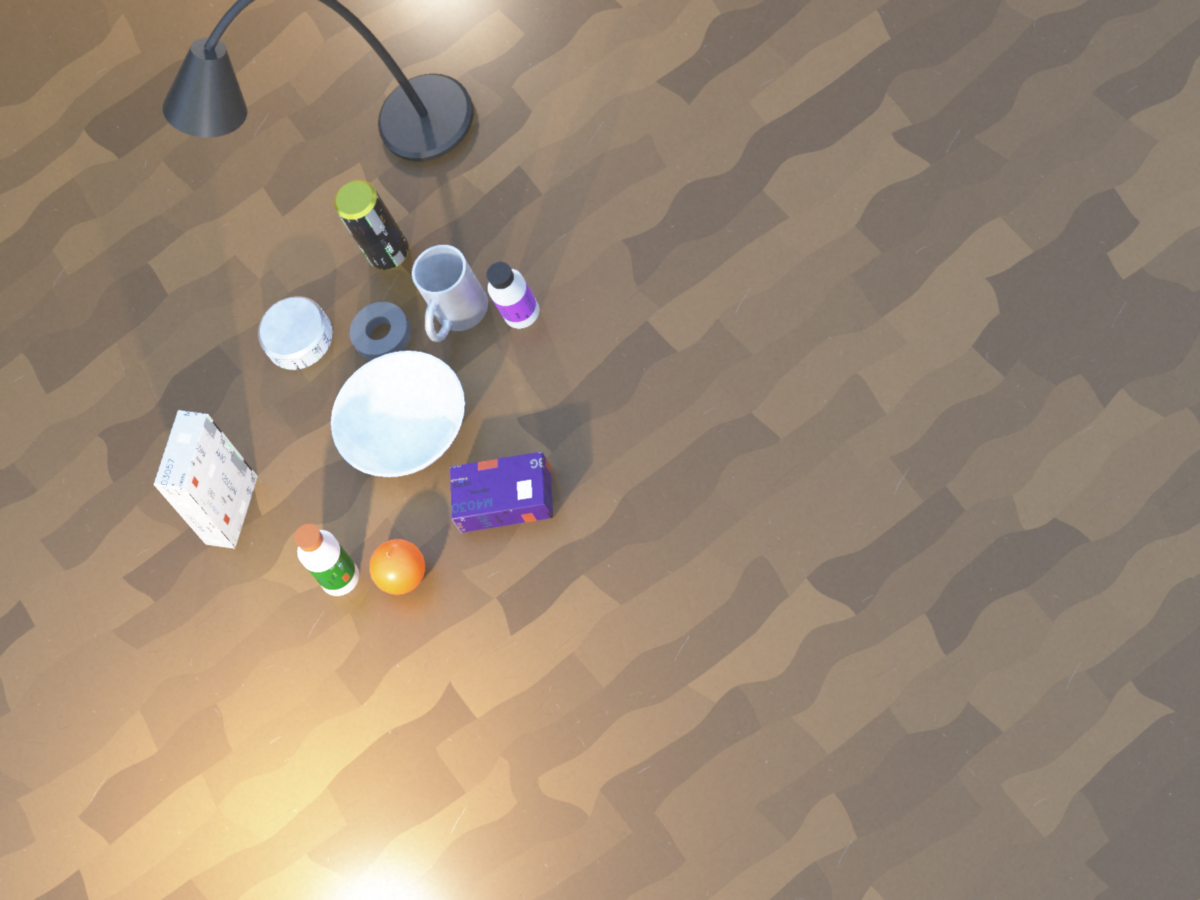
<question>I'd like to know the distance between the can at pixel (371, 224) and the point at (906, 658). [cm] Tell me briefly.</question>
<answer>About 84 centimeters, straight-line.</answer>
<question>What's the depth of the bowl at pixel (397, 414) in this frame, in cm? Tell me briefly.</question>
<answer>408 centimeters, roughly.</answer>
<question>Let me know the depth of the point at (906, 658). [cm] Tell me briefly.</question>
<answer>About 378 centimeters from the camera.</answer>
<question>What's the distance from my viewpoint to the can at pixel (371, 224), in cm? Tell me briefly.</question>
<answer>Around 408 centimeters.</answer>
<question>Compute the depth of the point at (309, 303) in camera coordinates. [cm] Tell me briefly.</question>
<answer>It's about 414 centimeters away.</answer>
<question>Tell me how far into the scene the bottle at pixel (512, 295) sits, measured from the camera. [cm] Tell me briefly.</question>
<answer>403 centimeters, roughly.</answer>
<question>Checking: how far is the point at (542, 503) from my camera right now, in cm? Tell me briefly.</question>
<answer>About 394 centimeters from the camera.</answer>
